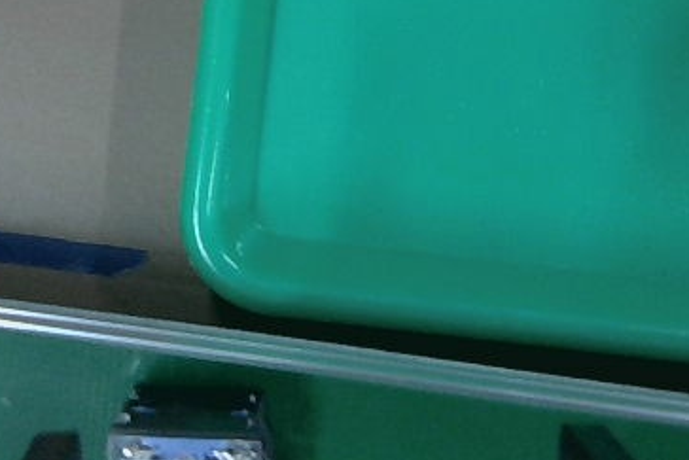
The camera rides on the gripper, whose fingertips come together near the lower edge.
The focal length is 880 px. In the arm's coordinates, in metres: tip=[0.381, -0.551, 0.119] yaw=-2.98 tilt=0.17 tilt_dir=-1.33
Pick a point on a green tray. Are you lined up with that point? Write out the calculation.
Green tray: pixel (525, 84)
Spot straight below the gripper: (302, 388)
Offset right in the picture ≈ 0.075 m
Offset up in the picture ≈ 0.081 m
Picture right, in the arm's axes = (cos(yaw), sin(yaw)) = (cos(-2.98), sin(-2.98)) = (-0.987, -0.161)
Picture up, in the arm's axes = (-sin(yaw), cos(yaw)) = (0.161, -0.987)
Move = offset right × picture right + offset up × picture up = 0.075 × (-0.987, -0.161) + 0.081 × (0.161, -0.987) = (-0.061, -0.092) m
Goal = tip + move = (0.381, -0.551) + (-0.061, -0.092) = (0.320, -0.643) m
Length of the move = √((-0.061)² + (-0.092)²) = 0.110 m
Lined up (within 0.02 m)? 0.110 ≥ 0.02, so no
